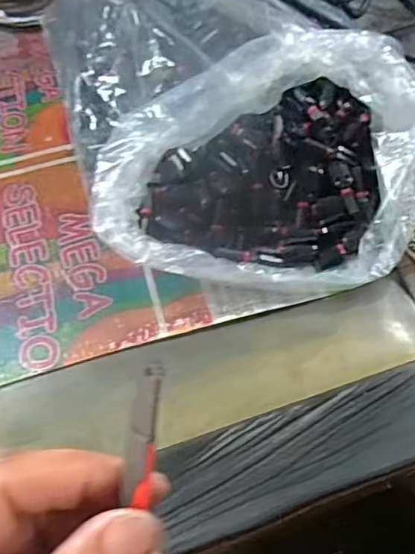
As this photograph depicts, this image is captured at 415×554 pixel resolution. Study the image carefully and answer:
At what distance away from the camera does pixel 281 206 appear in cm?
35.7

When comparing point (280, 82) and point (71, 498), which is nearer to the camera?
point (71, 498)

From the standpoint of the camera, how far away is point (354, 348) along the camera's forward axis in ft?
1.013

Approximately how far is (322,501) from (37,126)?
0.359 m

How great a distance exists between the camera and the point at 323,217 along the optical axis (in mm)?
351

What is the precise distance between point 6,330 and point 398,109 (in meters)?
0.268

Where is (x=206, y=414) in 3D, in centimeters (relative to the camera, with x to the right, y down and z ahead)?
(-0.1, 7.4, 29.1)

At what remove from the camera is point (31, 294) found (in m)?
0.356

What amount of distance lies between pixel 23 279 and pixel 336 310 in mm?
200

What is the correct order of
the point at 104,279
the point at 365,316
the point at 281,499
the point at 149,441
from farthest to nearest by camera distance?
1. the point at 104,279
2. the point at 365,316
3. the point at 281,499
4. the point at 149,441

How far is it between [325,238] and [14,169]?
9.48 inches

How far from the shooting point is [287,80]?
32.9 centimetres

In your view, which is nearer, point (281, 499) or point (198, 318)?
point (281, 499)

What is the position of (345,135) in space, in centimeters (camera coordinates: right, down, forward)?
(9.4, -9.6, 37.6)

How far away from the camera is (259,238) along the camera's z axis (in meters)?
0.349

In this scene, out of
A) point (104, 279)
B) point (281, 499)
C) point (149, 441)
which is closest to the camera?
point (149, 441)

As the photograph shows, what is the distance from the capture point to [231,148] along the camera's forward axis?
0.380 meters

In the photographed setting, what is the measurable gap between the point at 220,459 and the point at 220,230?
0.480 ft

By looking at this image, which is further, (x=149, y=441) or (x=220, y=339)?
(x=220, y=339)

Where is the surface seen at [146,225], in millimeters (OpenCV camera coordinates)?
(-38, -32, 354)

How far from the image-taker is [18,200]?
0.408 m

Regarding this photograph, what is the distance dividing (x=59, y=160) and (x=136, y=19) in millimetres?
115

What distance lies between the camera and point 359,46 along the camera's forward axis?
31.3 centimetres
